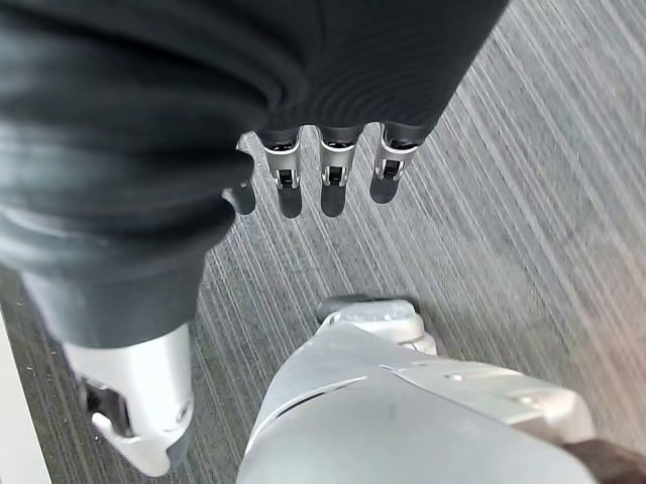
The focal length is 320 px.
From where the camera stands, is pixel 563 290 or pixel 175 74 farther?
pixel 563 290

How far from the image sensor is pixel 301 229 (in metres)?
0.623

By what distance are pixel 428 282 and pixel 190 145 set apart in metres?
0.582

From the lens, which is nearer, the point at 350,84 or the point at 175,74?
the point at 175,74

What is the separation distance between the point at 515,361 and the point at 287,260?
1.457ft

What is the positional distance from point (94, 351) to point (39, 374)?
0.862 meters

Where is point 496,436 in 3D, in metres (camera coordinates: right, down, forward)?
(0.083, 0.078, 0.138)

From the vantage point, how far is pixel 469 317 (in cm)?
56.5

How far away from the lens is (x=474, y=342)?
565mm

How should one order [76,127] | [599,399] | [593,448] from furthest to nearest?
1. [599,399]
2. [593,448]
3. [76,127]

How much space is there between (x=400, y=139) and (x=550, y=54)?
0.678m

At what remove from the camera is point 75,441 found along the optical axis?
2.259ft

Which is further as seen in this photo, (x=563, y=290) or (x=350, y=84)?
(x=563, y=290)

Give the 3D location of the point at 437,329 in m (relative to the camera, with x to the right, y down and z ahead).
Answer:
(0.237, 0.129, 0.572)

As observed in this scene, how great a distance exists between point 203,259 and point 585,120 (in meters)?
0.752

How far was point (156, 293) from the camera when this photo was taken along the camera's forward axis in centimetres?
6.2

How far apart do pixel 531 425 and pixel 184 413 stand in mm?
167

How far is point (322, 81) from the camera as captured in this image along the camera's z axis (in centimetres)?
7.1

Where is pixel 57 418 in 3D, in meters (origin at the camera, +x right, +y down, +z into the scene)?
(-0.541, 0.351, 0.691)

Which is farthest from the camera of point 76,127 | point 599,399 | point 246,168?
point 599,399

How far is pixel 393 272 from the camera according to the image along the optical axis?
590mm

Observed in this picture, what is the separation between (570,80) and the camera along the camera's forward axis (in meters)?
0.564

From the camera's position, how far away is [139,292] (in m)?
0.059
